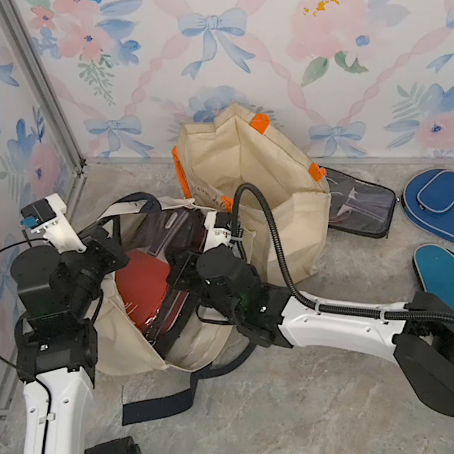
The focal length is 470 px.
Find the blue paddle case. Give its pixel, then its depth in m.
(451, 203), 1.083 m
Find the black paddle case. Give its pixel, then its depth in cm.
(355, 206), 110.6 cm
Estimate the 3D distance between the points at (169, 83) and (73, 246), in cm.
55.9
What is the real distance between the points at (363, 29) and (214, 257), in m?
0.614
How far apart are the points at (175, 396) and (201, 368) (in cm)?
14.0
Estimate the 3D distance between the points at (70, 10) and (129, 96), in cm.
22.4
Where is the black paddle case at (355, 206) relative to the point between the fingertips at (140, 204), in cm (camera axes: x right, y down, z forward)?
40.7, 0.0, 36.1
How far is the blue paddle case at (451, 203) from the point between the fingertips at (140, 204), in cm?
70.9
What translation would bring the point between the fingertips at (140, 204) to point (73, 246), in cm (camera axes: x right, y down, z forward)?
-6.7, 5.9, -9.3
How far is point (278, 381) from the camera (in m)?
0.878
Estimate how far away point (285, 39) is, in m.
1.006
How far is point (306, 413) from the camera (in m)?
0.840
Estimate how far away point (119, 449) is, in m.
0.674
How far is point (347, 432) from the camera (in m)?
0.821
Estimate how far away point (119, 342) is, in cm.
76.3
